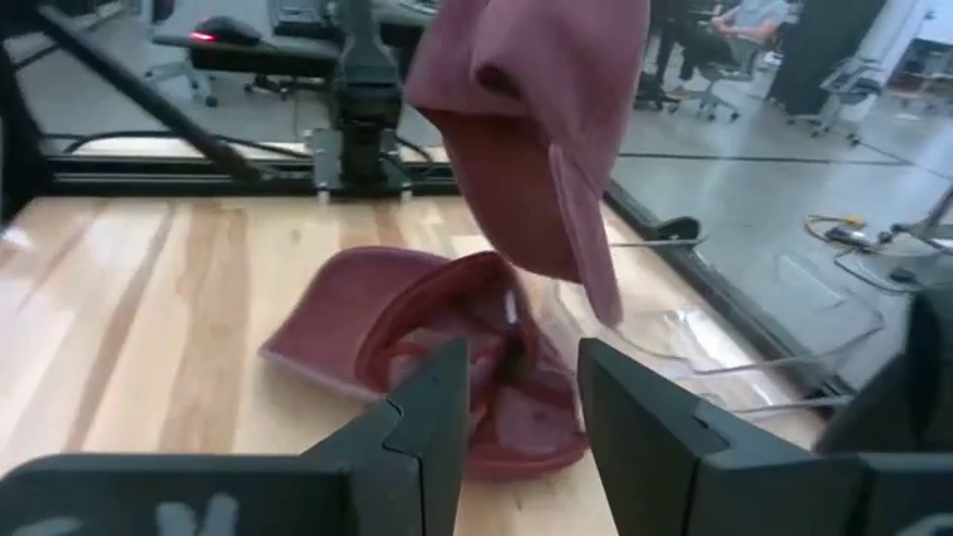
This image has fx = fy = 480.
The maroon cloth located at x=392, y=300 is positioned to the gripper's left.
Measured along the approach axis, the fingertips are short of the maroon cloth located at x=392, y=300 by 256 mm.
